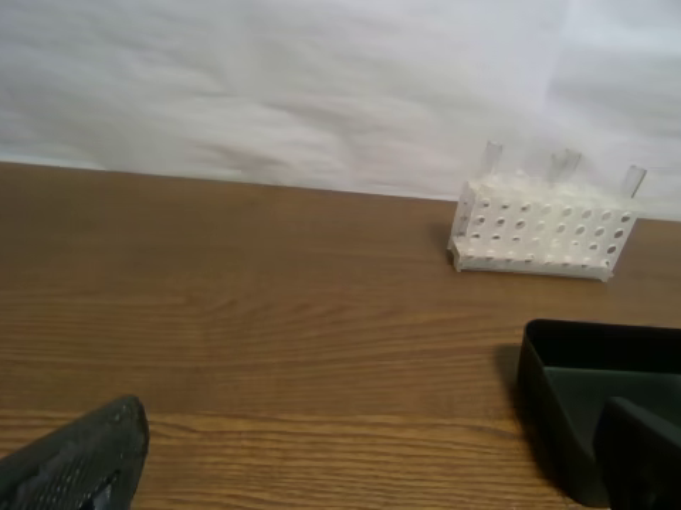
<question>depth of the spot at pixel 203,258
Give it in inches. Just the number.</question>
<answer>18.1</answer>
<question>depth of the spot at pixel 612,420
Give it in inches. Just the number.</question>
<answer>3.4</answer>
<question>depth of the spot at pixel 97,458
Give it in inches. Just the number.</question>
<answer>3.3</answer>
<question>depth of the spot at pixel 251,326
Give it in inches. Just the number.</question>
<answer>14.9</answer>
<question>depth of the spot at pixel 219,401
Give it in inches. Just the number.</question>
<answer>12.3</answer>
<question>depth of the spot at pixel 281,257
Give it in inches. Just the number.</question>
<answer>18.7</answer>
